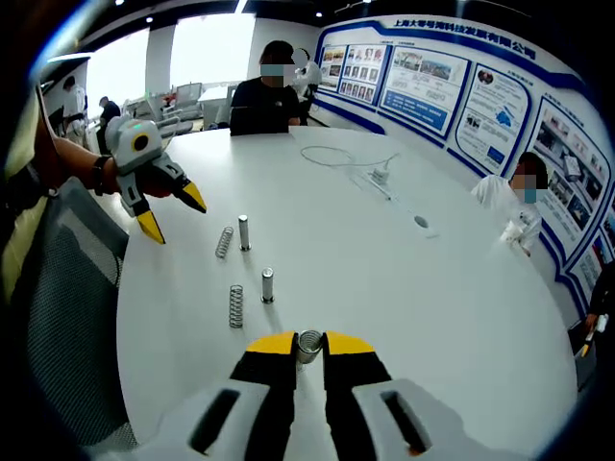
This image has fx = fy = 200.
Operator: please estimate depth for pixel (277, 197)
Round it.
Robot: approx. 15 in
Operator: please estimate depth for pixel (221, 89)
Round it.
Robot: approx. 92 in
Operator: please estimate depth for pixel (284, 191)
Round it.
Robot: approx. 16 in
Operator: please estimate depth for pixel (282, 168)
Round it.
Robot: approx. 19 in
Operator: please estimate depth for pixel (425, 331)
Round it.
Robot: approx. 9 in
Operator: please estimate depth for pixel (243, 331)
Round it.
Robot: approx. 8 in
